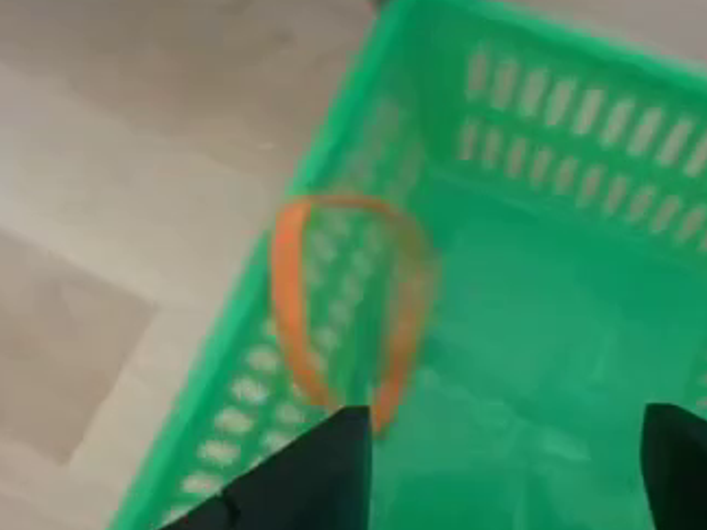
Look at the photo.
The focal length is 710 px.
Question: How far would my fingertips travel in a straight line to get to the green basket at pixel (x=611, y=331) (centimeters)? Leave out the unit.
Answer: 9.7

